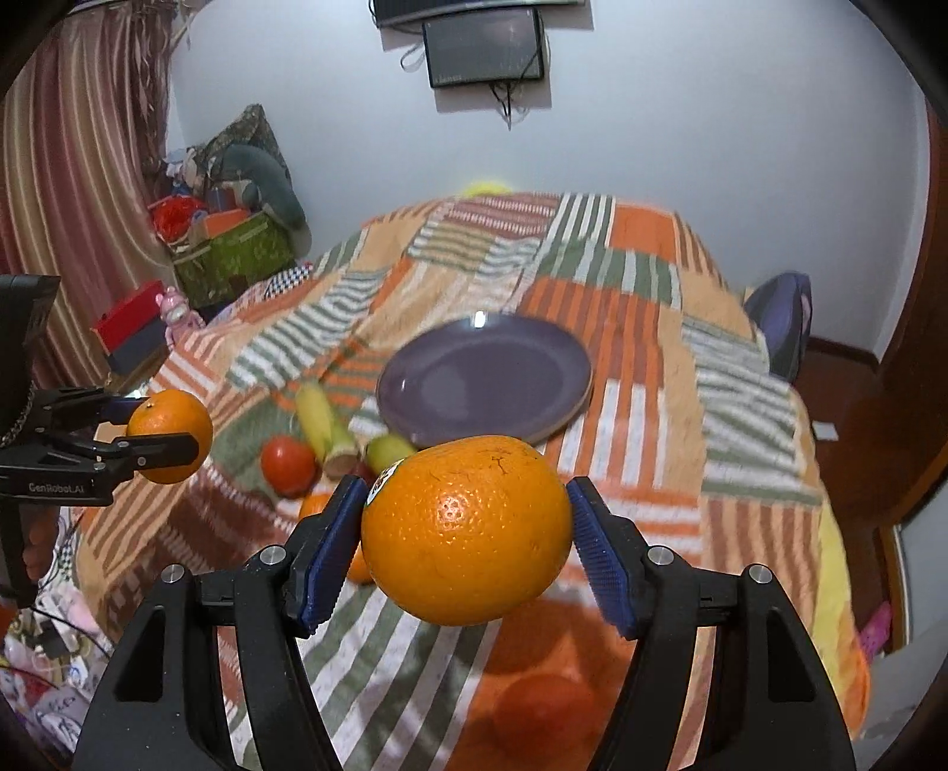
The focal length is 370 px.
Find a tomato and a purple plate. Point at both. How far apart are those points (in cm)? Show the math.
Tomato: pixel (288, 461), depth ≈ 25.3 cm
Purple plate: pixel (485, 373), depth ≈ 34.4 cm
Gap in the image plane ≈ 16.9 cm
Depth gap = 34.4 - 25.3 = 9.1 cm
Straight-line distance = sqrt(gap in the image plane^2 + depth gap^2) = sqrt(16.9^2 + 9.1^2) = 19.2 cm
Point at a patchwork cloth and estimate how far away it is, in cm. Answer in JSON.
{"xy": [696, 445], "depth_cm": 23.5}
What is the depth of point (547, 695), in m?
0.136
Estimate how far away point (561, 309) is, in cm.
42.6
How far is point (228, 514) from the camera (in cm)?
24.4
